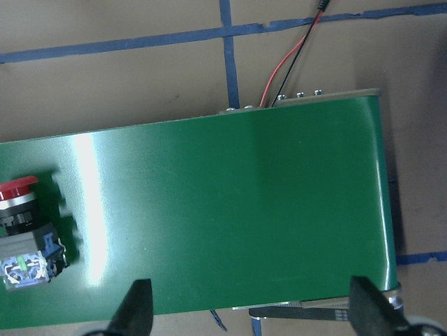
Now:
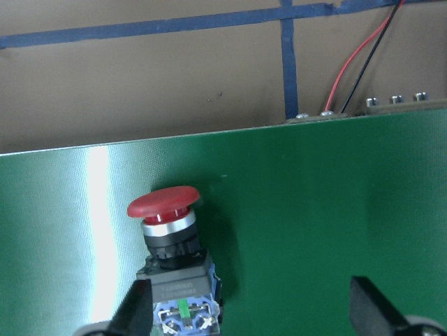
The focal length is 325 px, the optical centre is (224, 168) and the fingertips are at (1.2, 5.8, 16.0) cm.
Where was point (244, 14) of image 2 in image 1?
[194, 33]
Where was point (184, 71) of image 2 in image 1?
[148, 79]
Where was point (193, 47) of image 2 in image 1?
[155, 60]
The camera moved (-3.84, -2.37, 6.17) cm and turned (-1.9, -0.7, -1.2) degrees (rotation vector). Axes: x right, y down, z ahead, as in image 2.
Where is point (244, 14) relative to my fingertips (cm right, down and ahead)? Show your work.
Same point in image 1: (194, 33)
Lens distortion: small
With the camera's turn undone = (194, 33) rotated by (1.9, 0.7, 1.2) degrees = (201, 20)
Shift in x = 201 - 244 = -43 px
Pixels from centre = 201 - 224 = -23 px
Depth = (focal length · move right - pixels from centre · move ahead) / shift = (325 · (-3.84) - (-23) · 6.17) / (-43) = (-1248 - (-141.91)) / (-43) = -1106.09 / (-43) = 25.7 cm
Right of the camera = (x - centre x) · depth / focal length = (244 - 224) · 25.7 / 325 = 1.6 cm
Down from the camera = (y - centre y) · depth / focal length = (14 - 168) · 25.7 / 325 = -12.2 cm
From the fingertips = (right, down, depth) - fingertips = (1.6, -12.2, 25.7) - (1.2, 5.8, 16.0) = (0.4, -18.0, 9.7) cm
Would the fingertips close on that exact spot? no
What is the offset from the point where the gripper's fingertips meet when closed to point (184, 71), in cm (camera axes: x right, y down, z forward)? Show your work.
Same point in image 1: (148, 79)
Lens distortion: small
With the camera's turn undone = (148, 79) rotated by (1.9, 0.7, 1.2) degrees = (153, 66)
Shift in x = 153 - 184 = -31 px
Pixels from centre = 153 - 224 = -71 px
Depth = (focal length · move right - pixels from centre · move ahead) / shift = (325 · (-3.84) - (-71) · 6.17) / (-31) = (-1248 - (-438.07)) / (-31) = -809.93 / (-31) = 26.1 cm
Right of the camera = (x - centre x) · depth / focal length = (184 - 224) · 26.1 / 325 = -3.2 cm
Down from the camera = (y - centre y) · depth / focal length = (71 - 168) · 26.1 / 325 = -7.8 cm
From the fingertips = (right, down, depth) - fingertips = (-3.2, -7.8, 26.1) - (1.2, 5.8, 16.0) = (-4.4, -13.6, 10.1) cm
Would the fingertips close on that exact spot? no
